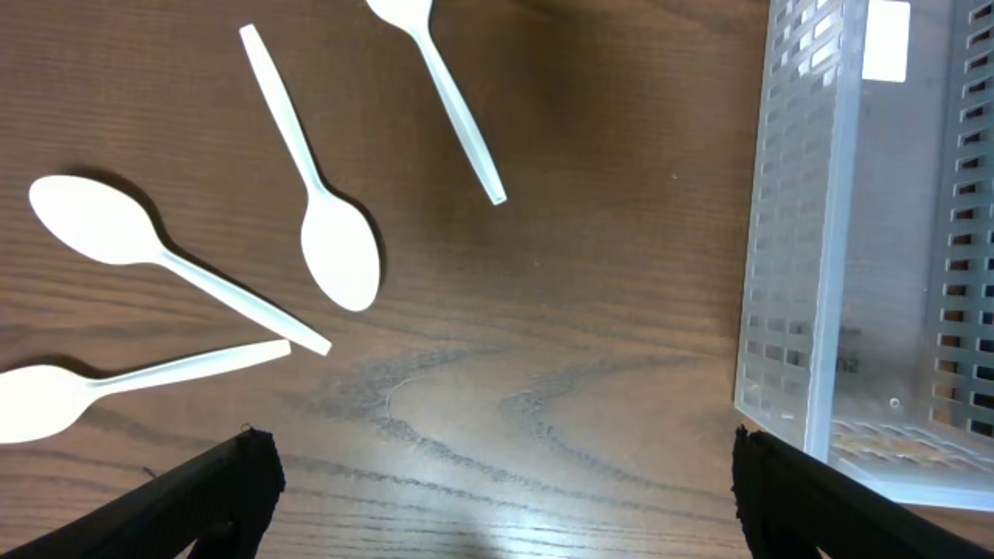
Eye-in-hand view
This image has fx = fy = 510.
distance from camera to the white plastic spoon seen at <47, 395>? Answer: 26.9 centimeters
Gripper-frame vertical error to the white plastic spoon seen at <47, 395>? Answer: down: 10.2 centimeters
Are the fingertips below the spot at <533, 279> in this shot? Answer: yes
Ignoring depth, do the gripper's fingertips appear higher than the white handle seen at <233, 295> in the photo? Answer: no
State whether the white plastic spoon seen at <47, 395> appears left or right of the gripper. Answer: left
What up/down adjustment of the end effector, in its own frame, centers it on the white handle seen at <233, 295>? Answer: down: 5.6 centimeters
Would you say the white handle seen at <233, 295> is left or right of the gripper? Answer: left
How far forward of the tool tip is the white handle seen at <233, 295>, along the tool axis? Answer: 17.1 centimeters
